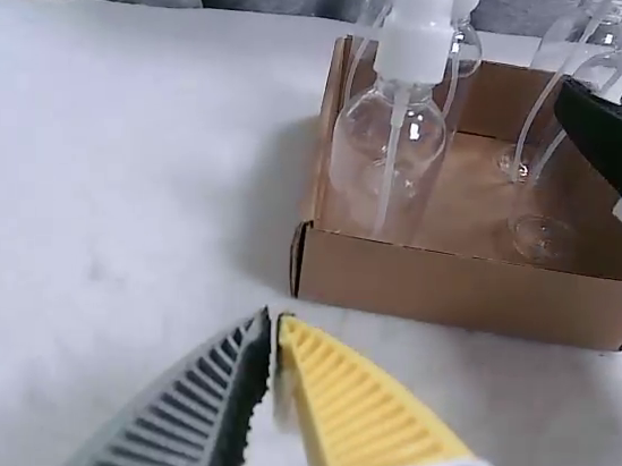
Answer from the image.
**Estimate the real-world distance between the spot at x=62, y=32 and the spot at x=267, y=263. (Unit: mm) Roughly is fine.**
252 mm

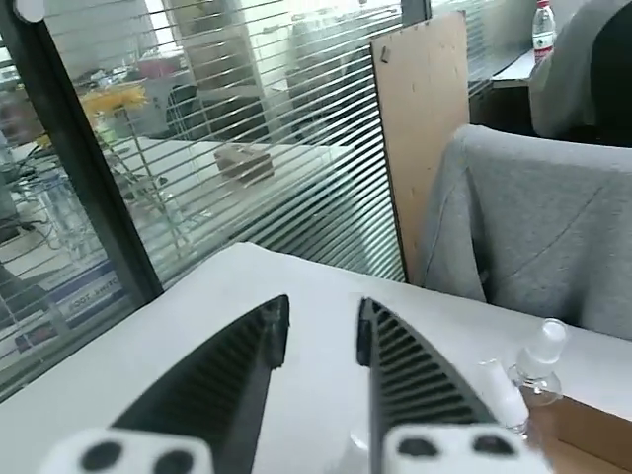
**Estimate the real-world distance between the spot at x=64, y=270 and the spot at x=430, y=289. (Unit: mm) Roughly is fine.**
541 mm

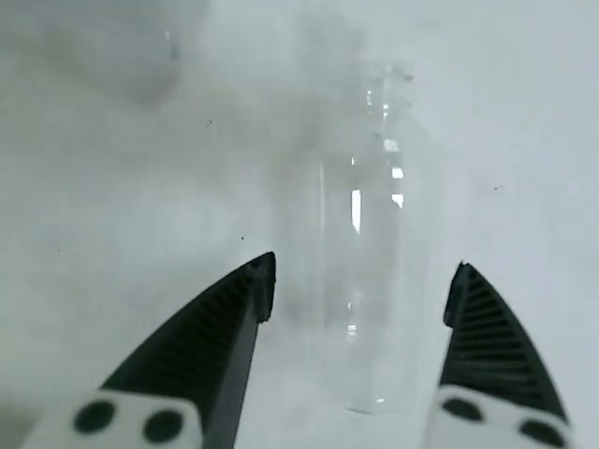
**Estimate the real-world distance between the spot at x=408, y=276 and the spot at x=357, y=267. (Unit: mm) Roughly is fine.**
21 mm

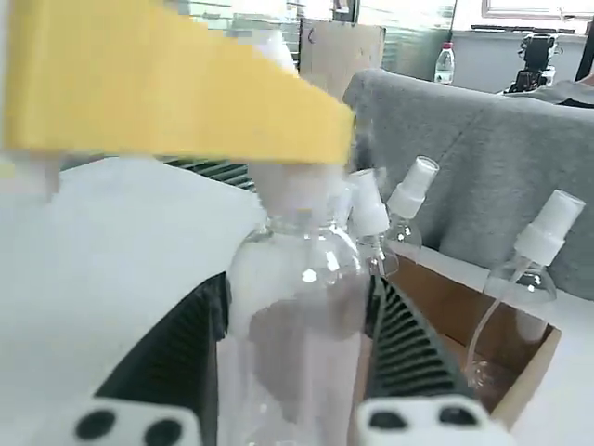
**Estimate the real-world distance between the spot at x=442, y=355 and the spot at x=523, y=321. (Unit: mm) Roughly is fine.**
234 mm

